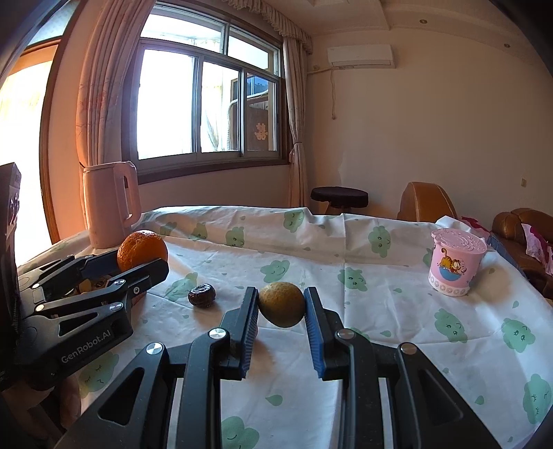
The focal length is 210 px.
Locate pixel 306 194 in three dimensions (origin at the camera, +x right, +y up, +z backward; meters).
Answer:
(0.325, 0.509, -2.468)

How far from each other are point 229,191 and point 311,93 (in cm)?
172.9

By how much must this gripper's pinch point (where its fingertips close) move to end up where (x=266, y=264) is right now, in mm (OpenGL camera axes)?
(-23, -9, -235)

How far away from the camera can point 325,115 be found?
88.25 inches

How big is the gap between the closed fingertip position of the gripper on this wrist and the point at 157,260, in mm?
94

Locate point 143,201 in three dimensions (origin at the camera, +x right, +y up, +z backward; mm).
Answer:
(-850, 228, -1120)

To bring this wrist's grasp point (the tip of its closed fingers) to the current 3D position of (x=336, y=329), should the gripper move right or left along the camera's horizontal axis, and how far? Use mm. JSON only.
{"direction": "right", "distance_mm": 23}

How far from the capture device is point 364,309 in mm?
244

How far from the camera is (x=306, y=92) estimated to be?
2.233 meters

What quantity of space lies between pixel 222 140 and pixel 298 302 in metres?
1.893

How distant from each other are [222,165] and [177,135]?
0.451 meters

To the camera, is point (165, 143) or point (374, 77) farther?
point (374, 77)

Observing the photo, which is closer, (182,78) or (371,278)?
(371,278)

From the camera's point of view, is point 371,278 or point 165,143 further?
point 165,143

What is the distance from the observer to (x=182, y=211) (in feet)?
1.634

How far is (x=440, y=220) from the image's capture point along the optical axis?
0.390m

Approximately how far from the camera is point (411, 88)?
1.559 metres

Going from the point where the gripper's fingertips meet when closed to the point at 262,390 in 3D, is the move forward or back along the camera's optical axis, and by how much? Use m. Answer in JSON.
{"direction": "forward", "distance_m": 0.020}

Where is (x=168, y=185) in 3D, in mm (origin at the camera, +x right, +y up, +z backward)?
(-738, 349, -1247)

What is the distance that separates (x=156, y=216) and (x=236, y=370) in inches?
21.59

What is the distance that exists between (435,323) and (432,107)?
248.6 cm

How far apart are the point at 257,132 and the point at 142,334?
7.237 ft

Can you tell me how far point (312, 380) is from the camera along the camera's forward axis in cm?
15.6

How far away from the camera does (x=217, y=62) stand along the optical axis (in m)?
1.301

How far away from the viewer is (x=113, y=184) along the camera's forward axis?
1.309ft

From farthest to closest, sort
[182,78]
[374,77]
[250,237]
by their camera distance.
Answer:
[374,77] > [182,78] > [250,237]

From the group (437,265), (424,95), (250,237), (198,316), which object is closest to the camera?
(198,316)
